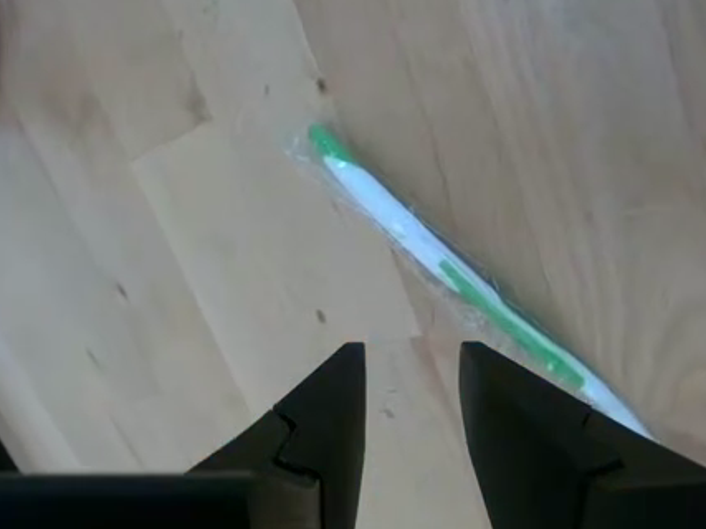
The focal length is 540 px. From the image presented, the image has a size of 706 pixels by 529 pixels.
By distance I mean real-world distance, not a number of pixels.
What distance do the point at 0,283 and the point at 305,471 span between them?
11.02 inches

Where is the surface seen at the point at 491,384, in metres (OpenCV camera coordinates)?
(0.022, 0.019, 0.084)

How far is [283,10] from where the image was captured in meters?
0.17

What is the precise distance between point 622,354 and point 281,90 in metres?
0.14

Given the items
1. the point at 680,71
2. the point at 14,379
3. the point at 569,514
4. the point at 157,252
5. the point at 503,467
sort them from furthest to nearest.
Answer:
the point at 14,379, the point at 157,252, the point at 680,71, the point at 503,467, the point at 569,514

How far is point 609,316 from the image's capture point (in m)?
0.17

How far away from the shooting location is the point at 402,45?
15.8 centimetres

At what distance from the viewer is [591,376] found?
0.17 metres

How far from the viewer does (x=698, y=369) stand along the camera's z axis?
0.527 feet

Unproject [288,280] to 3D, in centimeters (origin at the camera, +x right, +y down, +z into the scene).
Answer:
(-2.5, 0.6, 20.6)

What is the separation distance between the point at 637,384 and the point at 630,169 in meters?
0.07

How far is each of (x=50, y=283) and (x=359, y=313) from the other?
16.2 centimetres

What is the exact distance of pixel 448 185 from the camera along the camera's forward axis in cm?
16.8

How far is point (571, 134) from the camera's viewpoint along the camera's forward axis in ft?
0.49

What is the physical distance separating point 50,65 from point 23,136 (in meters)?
0.04

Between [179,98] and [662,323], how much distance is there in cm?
17.8

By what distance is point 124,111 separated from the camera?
20.5cm

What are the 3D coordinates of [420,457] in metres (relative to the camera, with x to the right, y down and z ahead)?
(0.027, 0.078, 0.215)

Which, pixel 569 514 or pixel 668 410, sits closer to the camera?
pixel 569 514

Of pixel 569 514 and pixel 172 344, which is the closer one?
pixel 569 514

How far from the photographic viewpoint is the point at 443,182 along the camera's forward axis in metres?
0.17

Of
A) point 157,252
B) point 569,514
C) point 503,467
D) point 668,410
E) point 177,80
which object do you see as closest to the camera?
point 569,514

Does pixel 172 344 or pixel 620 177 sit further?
pixel 172 344
